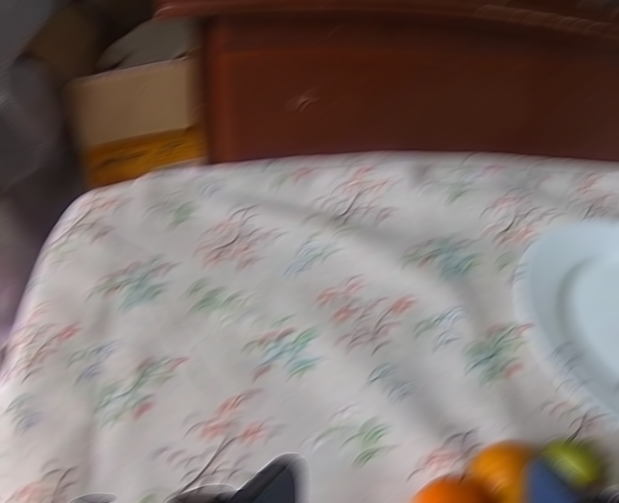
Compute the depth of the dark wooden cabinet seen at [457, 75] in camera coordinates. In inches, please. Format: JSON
{"result_in": 14.8}

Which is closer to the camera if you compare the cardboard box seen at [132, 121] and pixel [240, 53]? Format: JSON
{"result": "pixel [240, 53]"}

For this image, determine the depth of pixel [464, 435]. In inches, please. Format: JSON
{"result_in": 9.8}

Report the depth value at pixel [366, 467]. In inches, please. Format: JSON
{"result_in": 9.5}

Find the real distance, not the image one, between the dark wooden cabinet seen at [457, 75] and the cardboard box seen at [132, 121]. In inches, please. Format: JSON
{"result_in": 12.1}

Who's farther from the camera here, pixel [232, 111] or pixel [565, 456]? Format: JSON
{"result": "pixel [232, 111]"}

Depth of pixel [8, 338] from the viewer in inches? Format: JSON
{"result_in": 20.2}

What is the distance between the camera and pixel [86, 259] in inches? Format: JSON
{"result_in": 13.9}

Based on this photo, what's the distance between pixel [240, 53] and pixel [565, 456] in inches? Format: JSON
{"result_in": 12.5}

